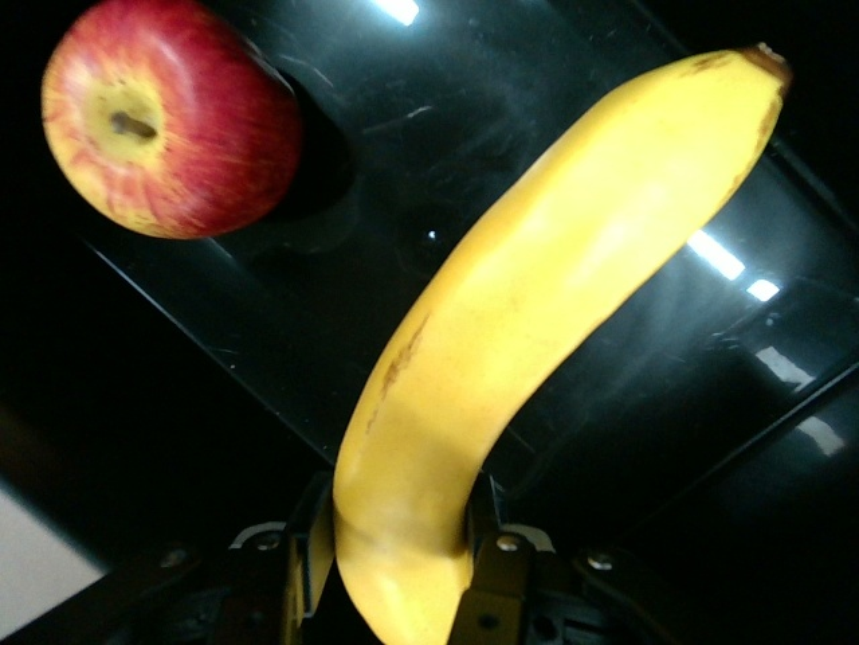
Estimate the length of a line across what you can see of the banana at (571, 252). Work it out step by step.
Actual span ~ 16.0 cm
Opposite edges: (350, 595), (699, 55)
Apparent span = sqrt((699 - 350)**2 + (595 - 55)**2) = 643 px
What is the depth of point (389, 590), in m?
0.14
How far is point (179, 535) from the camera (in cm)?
17.3
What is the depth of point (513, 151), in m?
0.19
